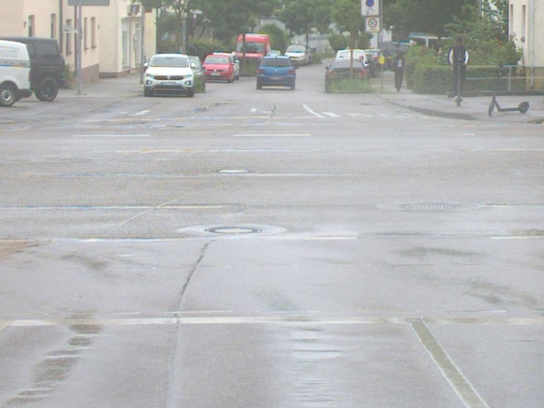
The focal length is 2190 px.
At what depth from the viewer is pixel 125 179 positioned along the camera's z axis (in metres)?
31.4

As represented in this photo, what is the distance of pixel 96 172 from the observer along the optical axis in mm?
32573

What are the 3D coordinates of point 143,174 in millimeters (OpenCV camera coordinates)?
(-1892, -427, 32324)

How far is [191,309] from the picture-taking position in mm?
16711

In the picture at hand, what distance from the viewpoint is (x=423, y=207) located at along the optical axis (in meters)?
27.8

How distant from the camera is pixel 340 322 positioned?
15844mm

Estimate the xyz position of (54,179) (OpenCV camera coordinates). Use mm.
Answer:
(-3140, -355, 31607)

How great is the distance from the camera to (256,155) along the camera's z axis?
1394 inches

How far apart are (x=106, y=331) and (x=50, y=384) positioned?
3233 mm

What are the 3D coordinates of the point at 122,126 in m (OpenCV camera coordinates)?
(-2.84, -1.47, 41.56)

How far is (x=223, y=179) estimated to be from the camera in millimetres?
31327

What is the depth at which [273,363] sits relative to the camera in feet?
43.0

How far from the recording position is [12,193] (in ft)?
97.2
